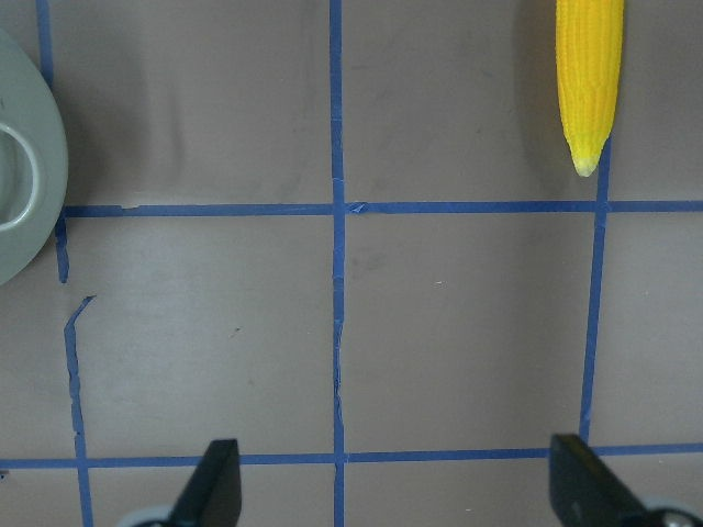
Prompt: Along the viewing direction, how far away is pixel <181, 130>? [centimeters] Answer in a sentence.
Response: The camera is 43.6 centimeters from pixel <181, 130>.

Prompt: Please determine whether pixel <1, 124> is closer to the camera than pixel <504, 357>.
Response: yes

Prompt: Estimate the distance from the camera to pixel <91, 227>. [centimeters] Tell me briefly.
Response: 44.8 centimeters or so.

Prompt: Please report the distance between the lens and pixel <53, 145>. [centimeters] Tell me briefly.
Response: Approximately 40.2 centimeters.

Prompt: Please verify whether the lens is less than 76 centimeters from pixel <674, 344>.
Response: yes

